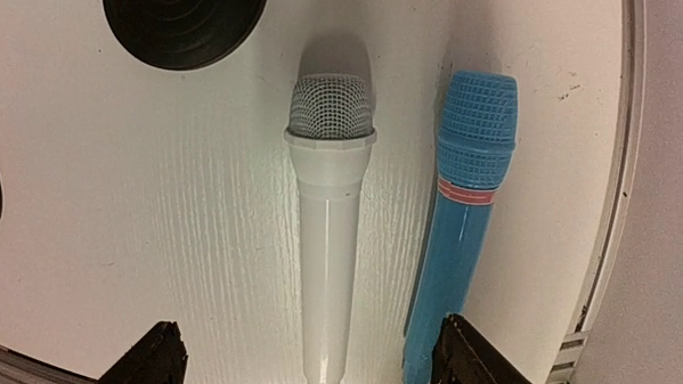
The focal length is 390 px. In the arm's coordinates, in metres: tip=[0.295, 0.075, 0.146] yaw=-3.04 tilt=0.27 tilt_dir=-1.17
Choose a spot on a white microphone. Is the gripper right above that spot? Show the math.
White microphone: at (330, 247)
Going straight down, the gripper lands at: (325, 199)
Gap right in the picture ≈ 0.003 m
Gap up in the picture ≈ -0.030 m
Picture right, in the arm's axes = (cos(yaw), sin(yaw)) = (cos(-3.04), sin(-3.04)) = (-0.995, -0.101)
Picture up, in the arm's axes = (-sin(yaw), cos(yaw)) = (0.101, -0.995)
Move = gap right × picture right + gap up × picture up = 0.003 × (-0.995, -0.101) + (-0.030) × (0.101, -0.995) = (-0.006, 0.030) m
Target = tip + move = (0.295, 0.075) + (-0.006, 0.030) = (0.289, 0.105) m
Distance to move = √((-0.006)² + 0.030²) = 0.031 m
Lined up (within 0.02 m)? 0.031 ≥ 0.02, so no
